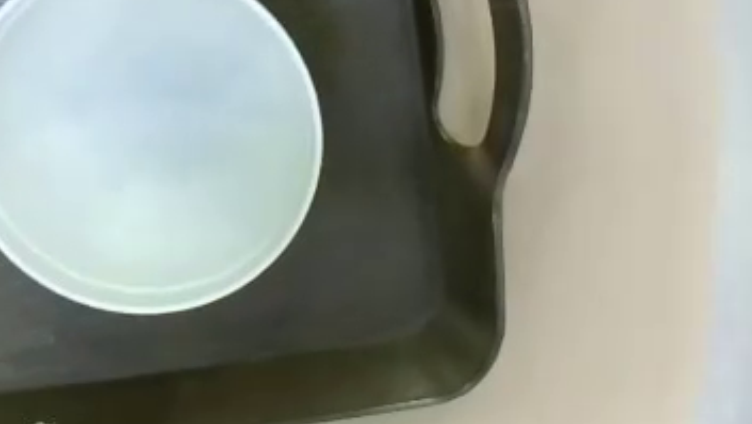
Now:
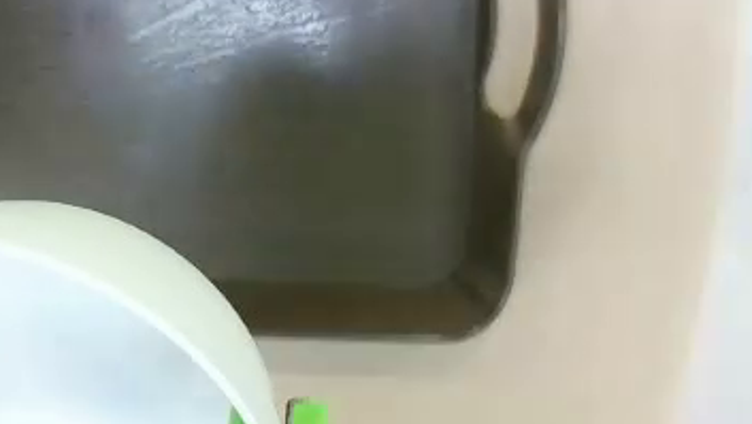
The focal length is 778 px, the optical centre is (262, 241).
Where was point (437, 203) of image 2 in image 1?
[402, 251]
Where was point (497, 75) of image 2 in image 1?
[451, 99]
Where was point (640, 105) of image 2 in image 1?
[620, 98]
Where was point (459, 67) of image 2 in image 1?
[403, 94]
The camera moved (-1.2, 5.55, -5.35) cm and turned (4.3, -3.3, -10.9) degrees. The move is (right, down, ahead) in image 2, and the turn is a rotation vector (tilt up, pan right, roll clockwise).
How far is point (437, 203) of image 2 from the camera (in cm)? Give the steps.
Match in image 1: (402, 251)
Lens distortion: small
With the camera's turn undone = (402, 251) rotated by (-4.3, 3.3, 10.9) degrees = (439, 341)
Shift in y = 341 - 203 = 138 px
Pixels from centre = 341 - 241 = 100 px
Depth = (focal length * move down - pixels from centre * move ahead) / shift = (778 * 5.55 - 100 * (-5.35)) / 138 = (4317.9 - (-535)) / 138 = 4852.9 / 138 = 35.2 cm
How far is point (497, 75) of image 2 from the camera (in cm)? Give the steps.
Match in image 1: (451, 99)
Lens distortion: too large to triangulate
Estimated depth ~ 31.7 cm
